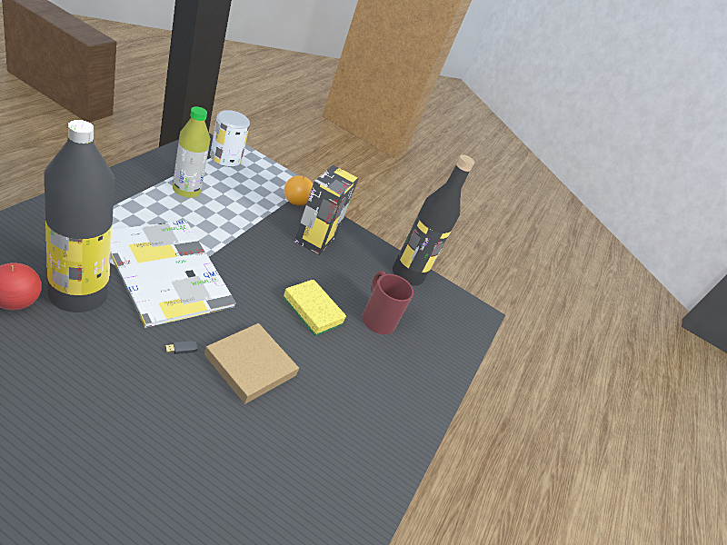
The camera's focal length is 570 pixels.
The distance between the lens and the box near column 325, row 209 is 113cm.
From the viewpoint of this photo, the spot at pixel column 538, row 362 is 261cm away.
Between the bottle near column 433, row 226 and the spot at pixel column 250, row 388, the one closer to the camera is the spot at pixel column 250, row 388.
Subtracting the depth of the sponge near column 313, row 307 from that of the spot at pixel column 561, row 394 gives 145cm.
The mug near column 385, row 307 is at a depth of 105cm.
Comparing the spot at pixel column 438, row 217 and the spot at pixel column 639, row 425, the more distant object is the spot at pixel column 639, row 425.
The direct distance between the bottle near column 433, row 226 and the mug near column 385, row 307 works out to 20cm.
